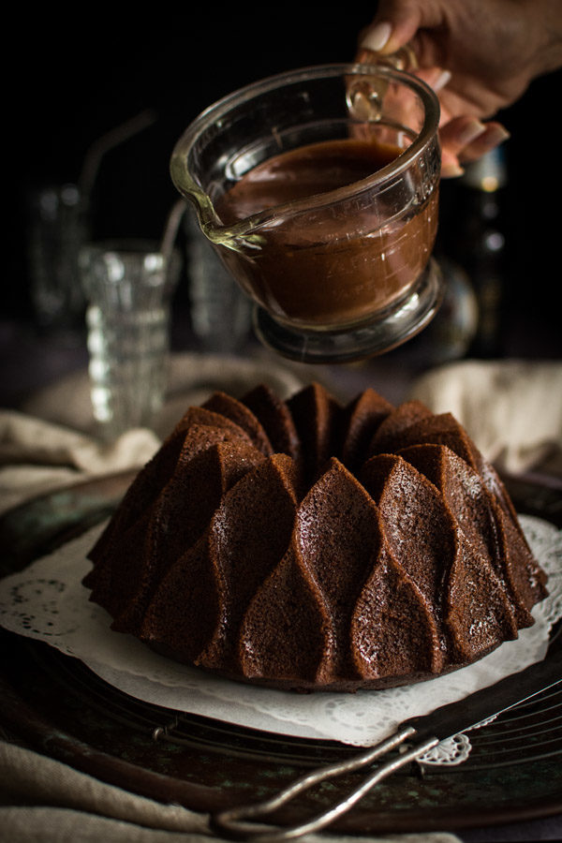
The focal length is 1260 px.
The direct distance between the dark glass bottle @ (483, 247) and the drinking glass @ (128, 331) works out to 30 cm.
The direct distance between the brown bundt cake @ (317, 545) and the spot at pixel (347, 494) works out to 3 cm.
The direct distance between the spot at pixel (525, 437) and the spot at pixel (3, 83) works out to 68 cm.
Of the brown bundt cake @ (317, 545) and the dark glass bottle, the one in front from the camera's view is the brown bundt cake.
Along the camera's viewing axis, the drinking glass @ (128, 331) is 95 cm out.
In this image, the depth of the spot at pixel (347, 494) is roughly 57 cm.
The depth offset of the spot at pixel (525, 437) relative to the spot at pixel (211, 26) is -31 cm.
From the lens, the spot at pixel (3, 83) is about 127 cm away.
